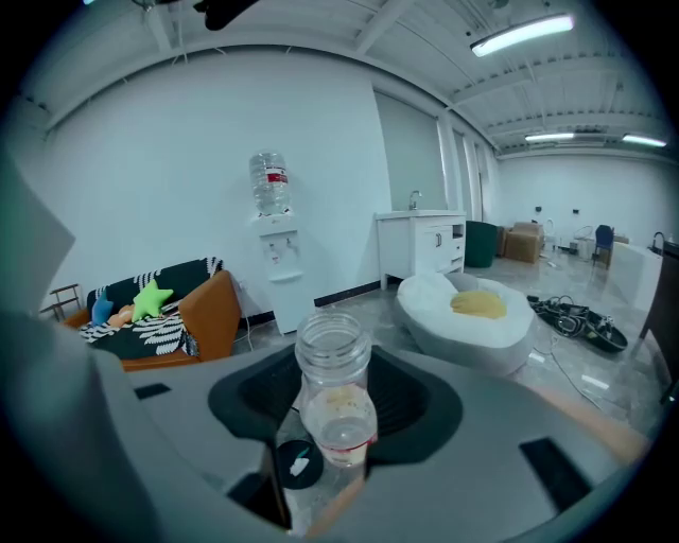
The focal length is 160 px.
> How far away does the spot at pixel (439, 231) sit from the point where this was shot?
1290 millimeters.
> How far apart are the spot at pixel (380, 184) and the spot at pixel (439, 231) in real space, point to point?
743 millimeters.
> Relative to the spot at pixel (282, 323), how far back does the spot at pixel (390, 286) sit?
643 millimeters.
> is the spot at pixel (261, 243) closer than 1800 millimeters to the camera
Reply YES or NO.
YES.
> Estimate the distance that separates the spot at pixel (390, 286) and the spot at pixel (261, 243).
1376 millimeters.
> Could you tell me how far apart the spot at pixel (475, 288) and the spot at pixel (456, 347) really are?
648 millimeters.
